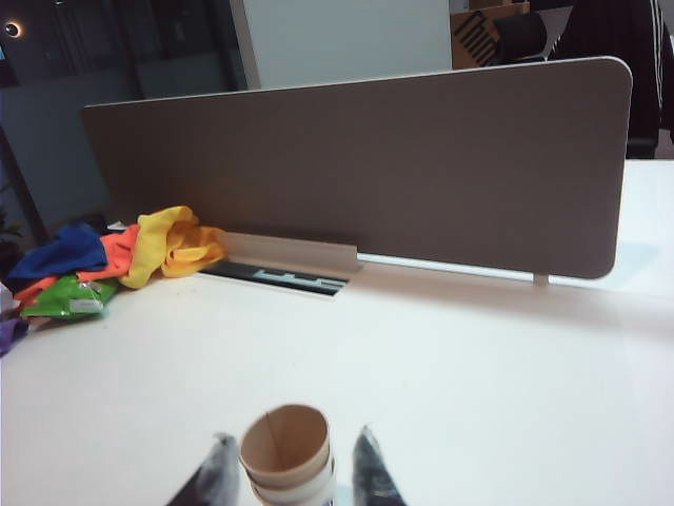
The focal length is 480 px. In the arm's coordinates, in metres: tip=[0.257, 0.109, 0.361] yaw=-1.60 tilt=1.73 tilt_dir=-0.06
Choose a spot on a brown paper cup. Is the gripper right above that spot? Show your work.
Brown paper cup: at (286, 445)
Spot straight below the gripper: below the picture
Gap right in the picture ≈ -0.080 m
Gap up in the picture ≈ 0.265 m
Picture right, in the arm's axes = (cos(yaw), sin(yaw)) = (cos(-1.60), sin(-1.60)) = (-0.029, -1.000)
Picture up, in the arm's axes = (-sin(yaw), cos(yaw)) = (1.000, -0.029)
Move = gap right · picture right + gap up · picture up = -0.080 · (-0.029, -1.000) + 0.265 · (1.000, -0.029) = (0.267, 0.072) m
Goal = tip + move = (0.257, 0.109) + (0.267, 0.072) = (0.524, 0.181) m
Distance to move = √(0.267² + 0.072²) = 0.277 m
Lined up (within 0.02 m)? 0.277 ≥ 0.02, so no
